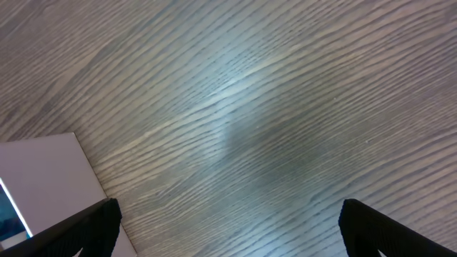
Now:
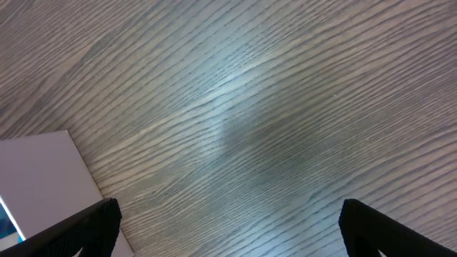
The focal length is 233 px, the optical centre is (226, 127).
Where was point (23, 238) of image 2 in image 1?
[32, 236]
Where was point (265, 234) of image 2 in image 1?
[267, 235]
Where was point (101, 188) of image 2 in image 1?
[105, 190]
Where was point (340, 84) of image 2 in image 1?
[340, 88]
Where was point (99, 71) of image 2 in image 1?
[105, 75]
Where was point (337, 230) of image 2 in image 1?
[337, 231]
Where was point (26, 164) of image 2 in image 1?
[34, 164]
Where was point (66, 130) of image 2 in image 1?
[72, 133]
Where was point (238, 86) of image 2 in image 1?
[240, 89]
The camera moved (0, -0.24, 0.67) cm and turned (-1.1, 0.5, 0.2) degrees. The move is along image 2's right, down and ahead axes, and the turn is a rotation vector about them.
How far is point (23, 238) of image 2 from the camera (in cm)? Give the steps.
Same point in image 1: (32, 236)
Lens distortion: small
Without the rotation = (32, 236) rotated by (1.1, -0.5, -0.2) degrees = (31, 232)
Disparity in x = 31 - 23 = 8 px, too small to triangulate
Depth by eye: about 19.7 cm
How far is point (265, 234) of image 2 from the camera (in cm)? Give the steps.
Same point in image 1: (267, 235)
Lens distortion: small
Without the rotation = (267, 235) rotated by (1.1, -0.5, -0.2) degrees = (265, 229)
Disparity in y = 229 - 234 = -5 px, too small to triangulate
Depth by eye: about 28.4 cm
